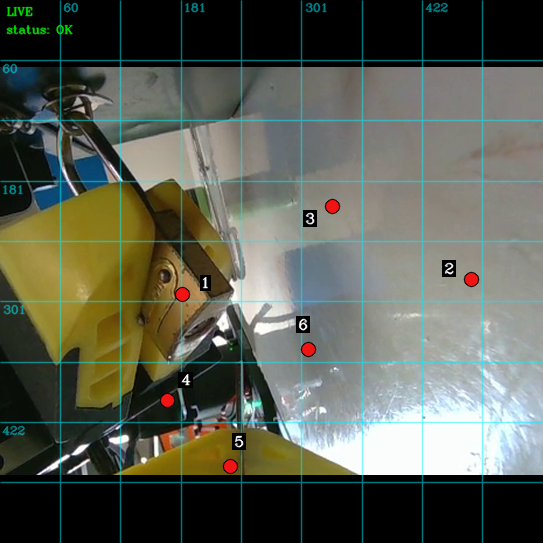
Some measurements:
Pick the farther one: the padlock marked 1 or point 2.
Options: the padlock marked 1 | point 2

the padlock marked 1

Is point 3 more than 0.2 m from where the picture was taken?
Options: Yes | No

No

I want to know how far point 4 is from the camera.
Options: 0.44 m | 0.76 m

0.44 m

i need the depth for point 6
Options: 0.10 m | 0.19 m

0.19 m

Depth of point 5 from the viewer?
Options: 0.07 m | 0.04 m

0.07 m

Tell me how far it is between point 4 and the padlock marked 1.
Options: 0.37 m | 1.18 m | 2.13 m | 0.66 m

0.37 m

